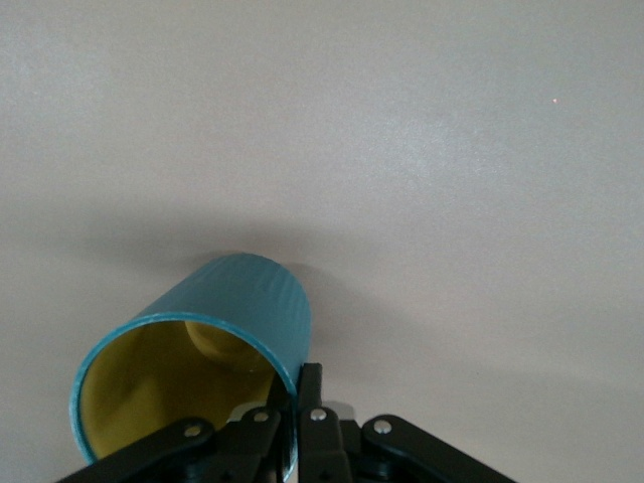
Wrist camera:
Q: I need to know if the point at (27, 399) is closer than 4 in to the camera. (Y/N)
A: N.
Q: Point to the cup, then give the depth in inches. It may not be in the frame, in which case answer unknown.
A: (231, 312), 5 in
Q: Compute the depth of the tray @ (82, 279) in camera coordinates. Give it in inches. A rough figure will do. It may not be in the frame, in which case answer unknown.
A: unknown
